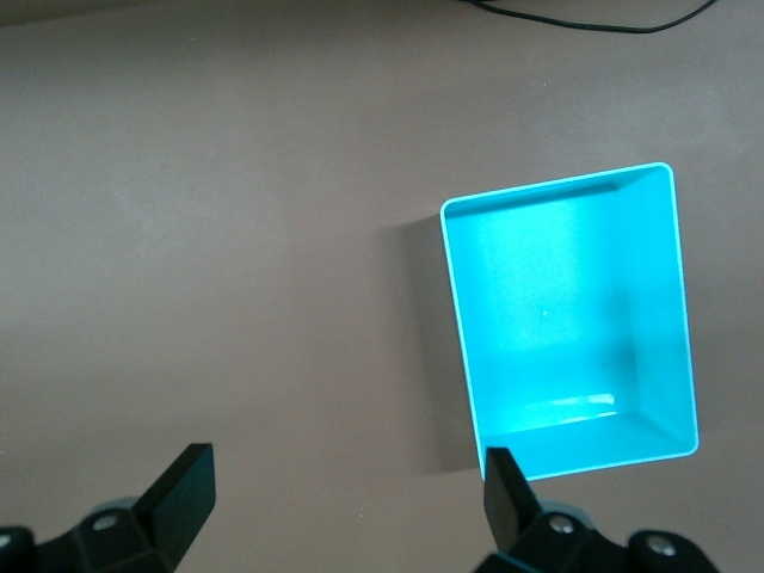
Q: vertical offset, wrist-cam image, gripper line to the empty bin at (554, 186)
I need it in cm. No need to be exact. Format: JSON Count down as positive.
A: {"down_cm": -13}
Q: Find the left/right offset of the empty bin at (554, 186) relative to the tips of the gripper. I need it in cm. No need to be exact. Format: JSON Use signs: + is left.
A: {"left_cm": -20}
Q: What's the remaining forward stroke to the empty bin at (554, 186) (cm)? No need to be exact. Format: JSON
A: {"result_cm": 34}
